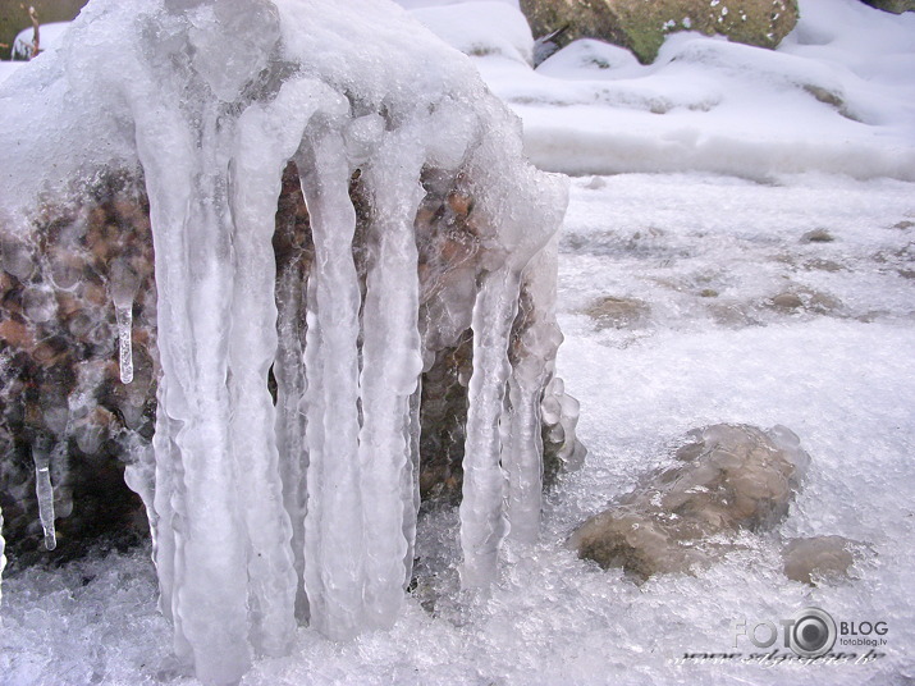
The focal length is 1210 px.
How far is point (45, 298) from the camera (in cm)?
75.9
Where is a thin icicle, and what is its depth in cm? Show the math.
Pixel: (198, 387)
Opposite edges: (179, 114), (218, 682)
Apparent span = sqrt((218 - 179)^2 + (682 - 114)^2) = 569 px
Actual span: about 33.8 cm
Depth = focal length * actual span / apparent span = 1210 * 33.8 / 569 = 71.9 cm
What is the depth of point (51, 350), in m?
0.771
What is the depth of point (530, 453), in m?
0.878
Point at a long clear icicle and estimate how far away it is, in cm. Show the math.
Pixel: (260, 353)
Opposite edges: (260, 108), (268, 653)
Apparent span = sqrt((268 - 260)^2 + (653 - 108)^2) = 545 px
Actual span: about 33.0 cm
Depth = focal length * actual span / apparent span = 1210 * 33.0 / 545 = 73.3 cm
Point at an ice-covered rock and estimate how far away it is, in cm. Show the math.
Pixel: (698, 501)
Opposite edges: (582, 557), (800, 447)
Apparent span = sqrt((800 - 582)^2 + (557 - 447)^2) = 244 px
Actual span: about 18.1 cm
Depth = focal length * actual span / apparent span = 1210 * 18.1 / 244 = 89.8 cm
